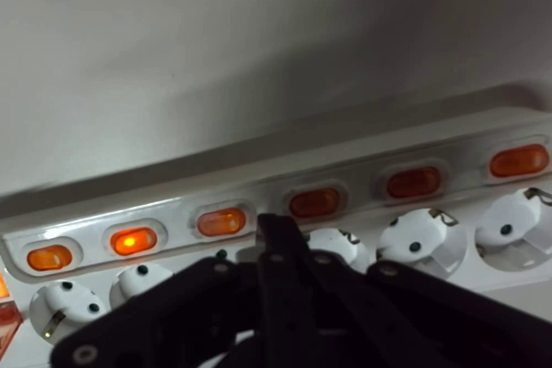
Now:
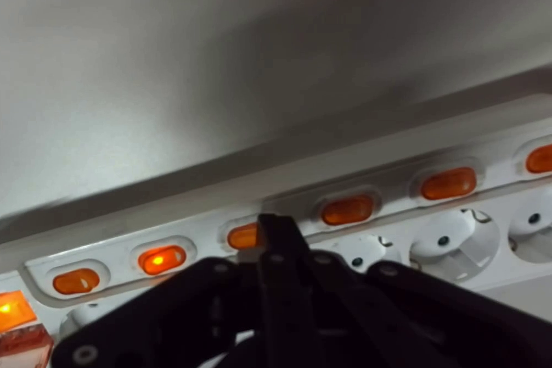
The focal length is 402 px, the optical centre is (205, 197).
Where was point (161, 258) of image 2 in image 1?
[132, 239]
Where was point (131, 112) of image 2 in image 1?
[118, 102]
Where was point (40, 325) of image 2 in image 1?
[12, 302]
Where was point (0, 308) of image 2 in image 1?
out of view
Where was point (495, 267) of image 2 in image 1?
[464, 272]
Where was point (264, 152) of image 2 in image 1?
[242, 150]
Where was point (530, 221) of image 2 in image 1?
[502, 231]
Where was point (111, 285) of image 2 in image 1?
[83, 265]
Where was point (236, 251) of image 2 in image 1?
[206, 239]
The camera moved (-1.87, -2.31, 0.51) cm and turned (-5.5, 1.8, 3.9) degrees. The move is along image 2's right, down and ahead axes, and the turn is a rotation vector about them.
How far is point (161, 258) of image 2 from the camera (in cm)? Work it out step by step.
Same point in image 1: (132, 239)
Lens distortion: small
Corrected for the turn = (132, 239) rotated by (5.5, -1.8, -3.9) degrees = (121, 206)
Shift in y = 206 - 258 = -52 px
Pixels from centre = 206 - 197 = 9 px
Depth = (focal length × move down - pixels from centre × move ahead) / shift = (402 × (-2.31) - 9 × 0.51) / (-52) = (-928.62 - 4.59) / (-52) = -933.21 / (-52) = 17.9 cm
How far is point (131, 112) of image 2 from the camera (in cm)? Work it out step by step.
Same point in image 1: (118, 102)
Lens distortion: small
Corrected for the turn = (118, 102) rotated by (5.5, -1.8, -3.9) degrees = (94, 66)
Shift in y = 66 - 112 = -46 px
Pixels from centre = 66 - 197 = -131 px
Depth = (focal length × move down - pixels from centre × move ahead) / shift = (402 × (-2.31) - (-131) × 0.51) / (-46) = (-928.62 - (-66.81)) / (-46) = -861.81 / (-46) = 18.7 cm
